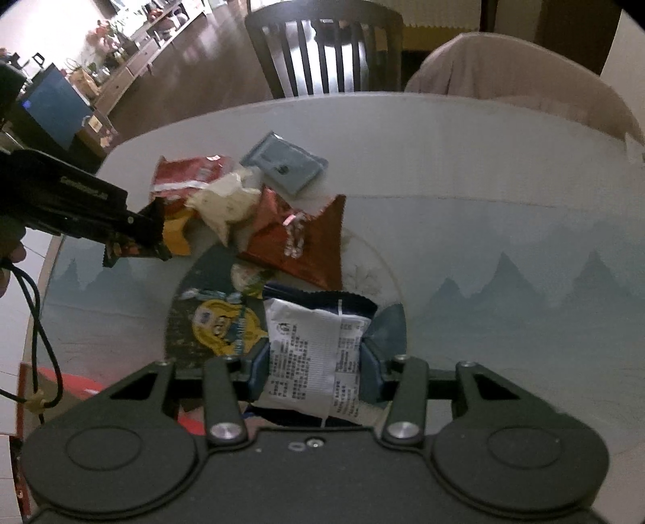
What distance is the surface at (314, 169) from the camera at?
[a] 6.7 inches
[b] 12.6 inches
[c] 1.9 inches
[d] 3.5 inches
b
Give an estimate of the distance between the surface at (329, 302) and the surface at (319, 271).
[a] 4.5 inches
[b] 9.6 inches
[c] 2.1 inches
a
Tell me the distance between the camera and the surface at (243, 179).
[a] 12.2 inches
[b] 25.7 inches
a
Depth to the surface at (329, 302), please.
[a] 2.7 inches
[b] 6.0 inches
b
The surface at (491, 158) — depth?
[a] 11.6 inches
[b] 7.2 inches
a
Can you tell if the surface at (319, 271) is closer to the camera than the surface at (190, 34)?
[a] No
[b] Yes
b
